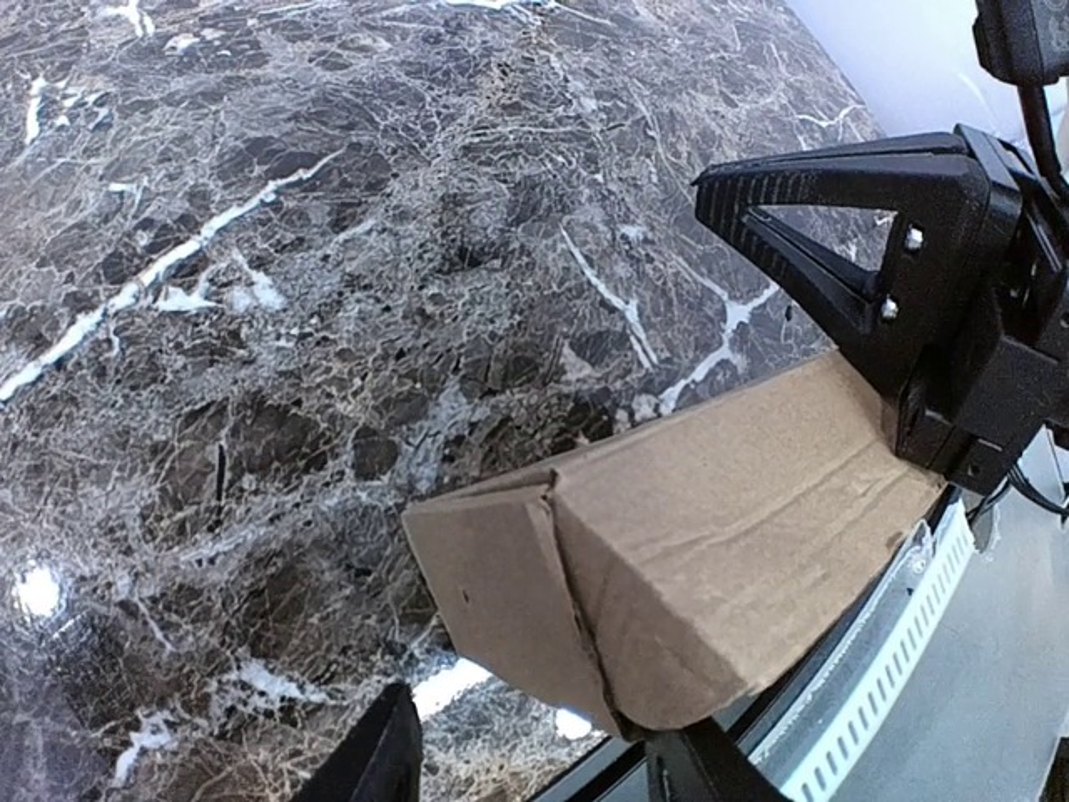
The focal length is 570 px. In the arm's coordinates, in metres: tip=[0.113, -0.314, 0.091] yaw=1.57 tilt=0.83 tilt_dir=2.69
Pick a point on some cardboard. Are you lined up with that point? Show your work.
Cardboard: at (640, 577)
Going straight down, the gripper lands at: (416, 654)
Error right in the picture ≈ 0.005 m
Error up in the picture ≈ 0.023 m
Picture right, in the arm's axes = (cos(yaw), sin(yaw)) = (cos(1.57), sin(1.57)) = (0.001, 1.000)
Picture up, in the arm's axes = (-sin(yaw), cos(yaw)) = (-1.000, 0.001)
Move = error right × picture right + error up × picture up = 0.005 × (0.001, 1.000) + 0.023 × (-1.000, 0.001) = (-0.023, 0.005) m
New position = tip + move = (0.113, -0.314) + (-0.023, 0.005) = (0.090, -0.309) m
Distance to move = √((-0.023)² + 0.005²) = 0.024 m
Lined up (within 0.02 m)? 0.024 ≥ 0.02, so no
